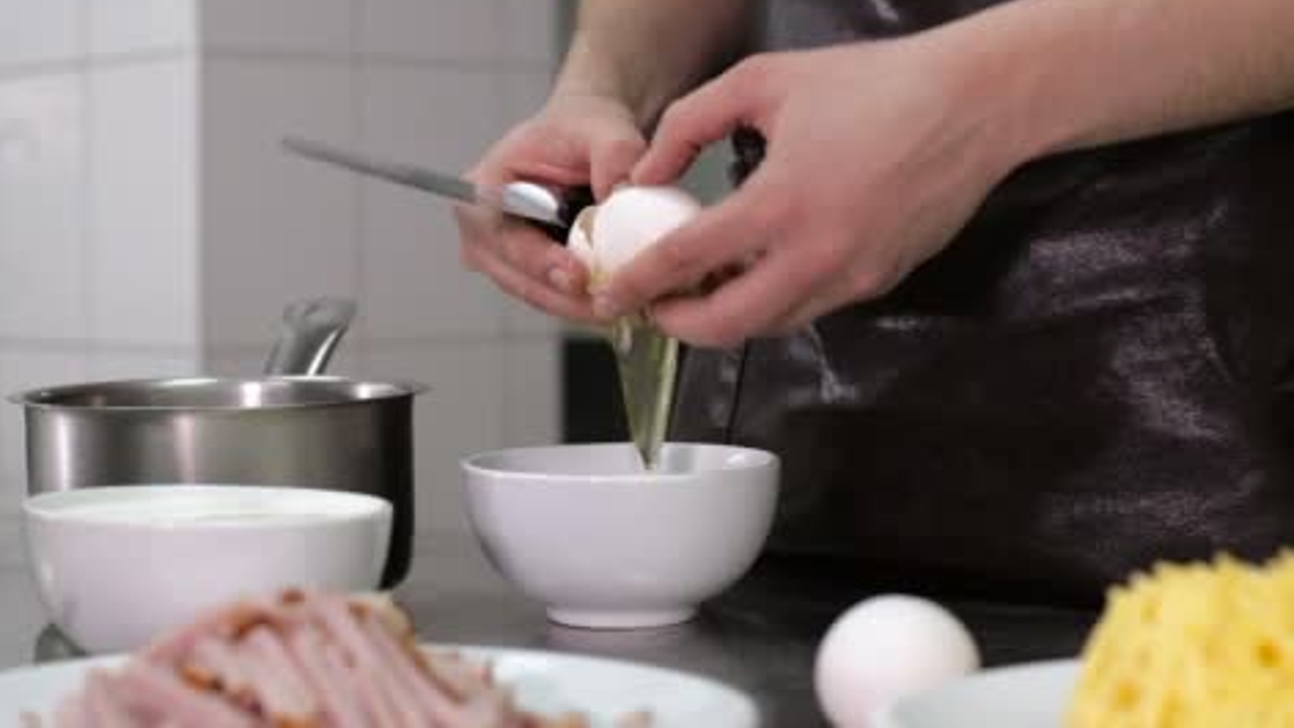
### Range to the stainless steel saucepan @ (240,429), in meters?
The camera is 1.33m from the stainless steel saucepan @ (240,429).

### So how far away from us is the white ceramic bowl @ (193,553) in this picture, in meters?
It's about 1.20m away.

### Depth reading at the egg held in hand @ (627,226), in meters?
That's 1.33m.

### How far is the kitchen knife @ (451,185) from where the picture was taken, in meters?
Close to 1.41m.

